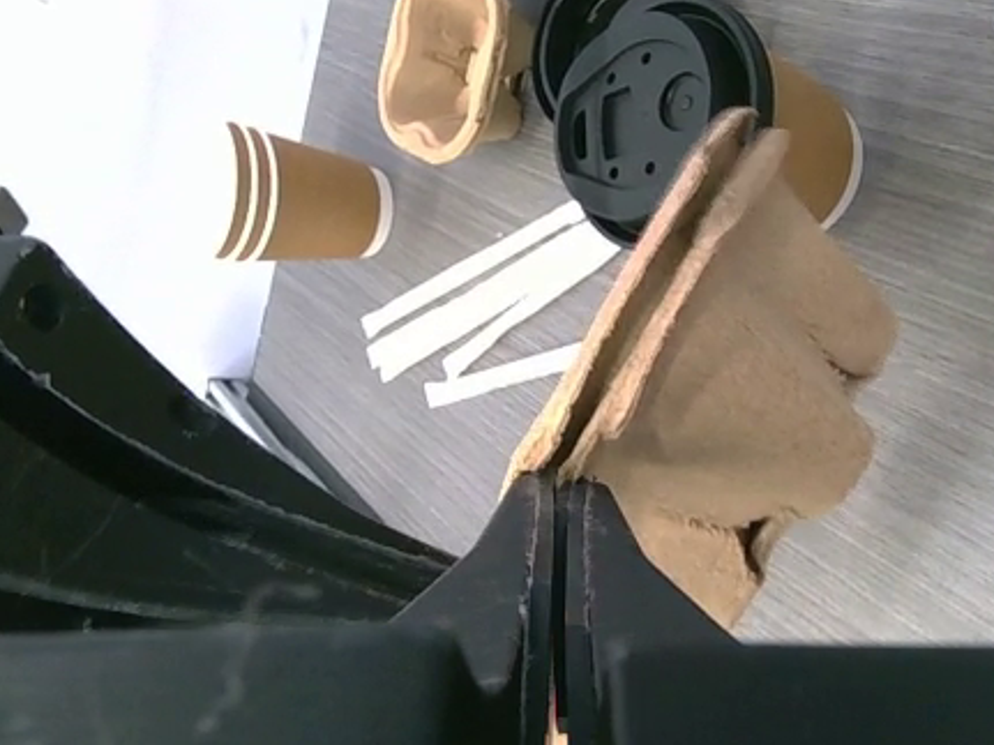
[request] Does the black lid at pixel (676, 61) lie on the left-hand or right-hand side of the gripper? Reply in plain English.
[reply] With respect to the fingers, the black lid at pixel (676, 61) is located on the right.
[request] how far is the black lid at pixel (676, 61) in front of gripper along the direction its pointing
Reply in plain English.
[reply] Only counting the approach direction, the black lid at pixel (676, 61) is forward of the fingertip plane by 19.0 cm.
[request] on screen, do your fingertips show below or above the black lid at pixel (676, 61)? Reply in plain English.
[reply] The fingertips appear below the black lid at pixel (676, 61) in the 2D image.
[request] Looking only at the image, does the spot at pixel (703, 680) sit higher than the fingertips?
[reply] No.
